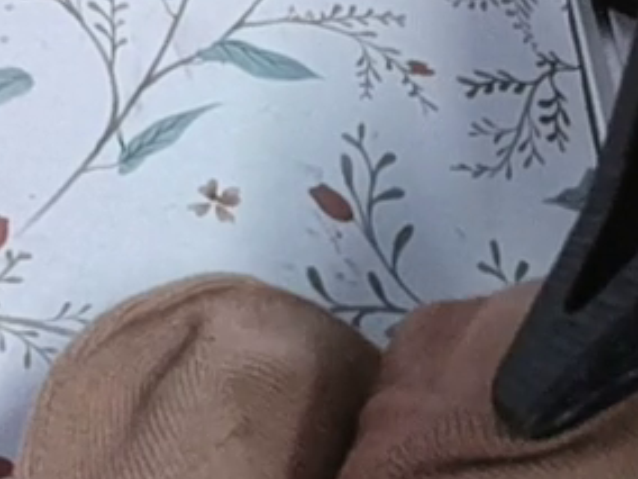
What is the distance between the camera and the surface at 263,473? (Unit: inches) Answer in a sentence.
I'd estimate 4.1 in.
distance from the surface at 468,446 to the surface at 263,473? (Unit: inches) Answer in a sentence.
That's roughly 1.2 in.
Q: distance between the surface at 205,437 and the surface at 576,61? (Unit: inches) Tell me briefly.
About 7.5 in.
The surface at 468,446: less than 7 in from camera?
Yep.
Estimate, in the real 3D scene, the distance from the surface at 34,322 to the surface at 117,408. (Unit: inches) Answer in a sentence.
That's roughly 1.3 in.
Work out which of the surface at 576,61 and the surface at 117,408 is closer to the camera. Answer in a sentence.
The surface at 117,408 is in front.
